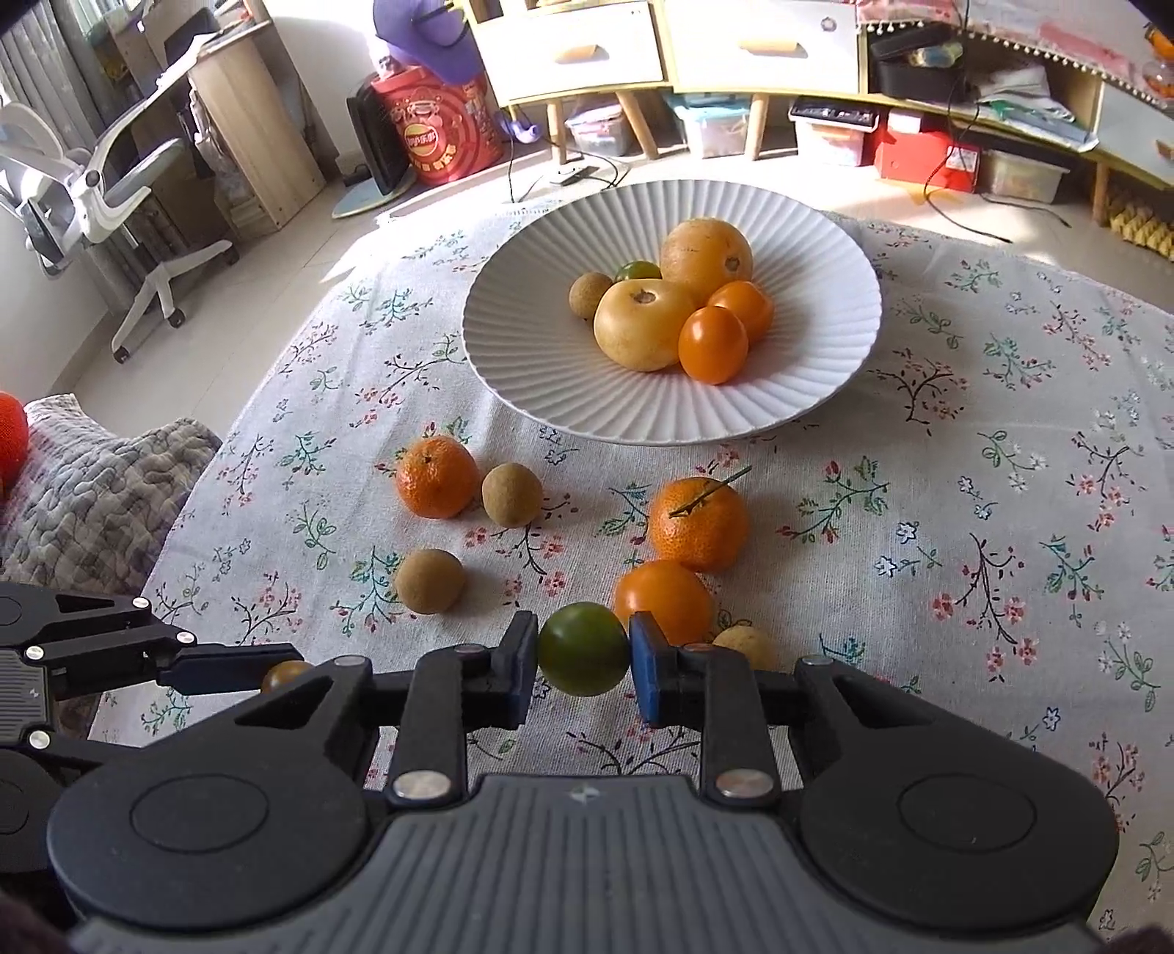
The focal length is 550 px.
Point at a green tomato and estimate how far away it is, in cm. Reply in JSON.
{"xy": [585, 654], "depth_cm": 13.1}
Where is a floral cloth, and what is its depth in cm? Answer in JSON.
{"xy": [963, 528], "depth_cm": 18.4}
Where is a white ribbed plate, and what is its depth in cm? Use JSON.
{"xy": [532, 352], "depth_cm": 25.6}
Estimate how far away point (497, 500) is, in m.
0.222
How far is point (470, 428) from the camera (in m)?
0.270
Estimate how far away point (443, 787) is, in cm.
5.4
